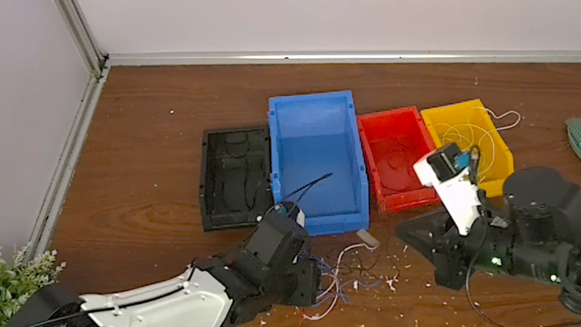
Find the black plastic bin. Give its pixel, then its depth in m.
(237, 164), 1.067 m
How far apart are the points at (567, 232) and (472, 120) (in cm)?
58.2
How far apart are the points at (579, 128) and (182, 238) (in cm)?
78.1
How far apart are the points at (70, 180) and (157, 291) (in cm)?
59.5
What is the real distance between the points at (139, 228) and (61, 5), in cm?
48.9
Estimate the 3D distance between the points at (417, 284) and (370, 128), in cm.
28.1
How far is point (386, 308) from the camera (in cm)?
88.2
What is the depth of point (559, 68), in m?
1.229
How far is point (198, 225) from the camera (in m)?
0.950
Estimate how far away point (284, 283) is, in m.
0.772
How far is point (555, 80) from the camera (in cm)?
120.8
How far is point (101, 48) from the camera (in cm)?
128.1
